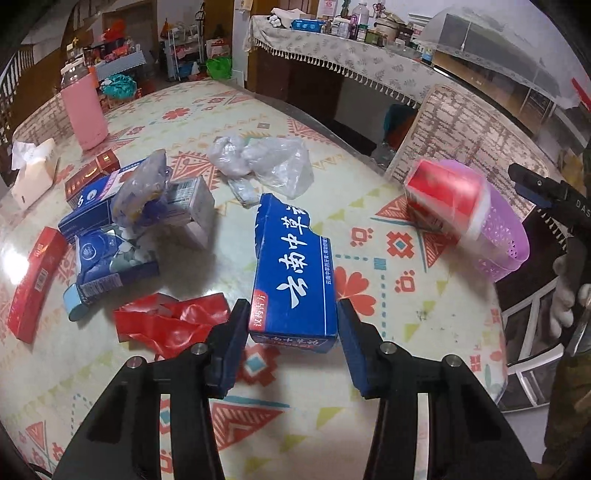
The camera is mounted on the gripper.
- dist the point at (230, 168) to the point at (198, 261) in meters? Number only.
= 0.103
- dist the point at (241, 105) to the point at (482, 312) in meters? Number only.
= 0.476
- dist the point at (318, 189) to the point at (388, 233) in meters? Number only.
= 0.085
